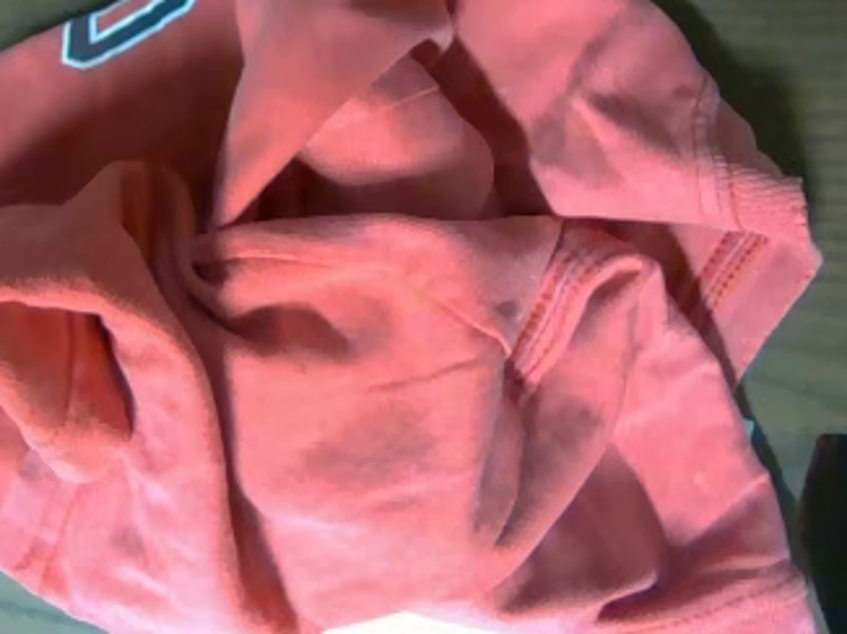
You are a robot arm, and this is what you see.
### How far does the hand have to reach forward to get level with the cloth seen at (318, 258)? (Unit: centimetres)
8.5

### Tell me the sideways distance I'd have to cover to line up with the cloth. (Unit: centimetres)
1.4 to the left

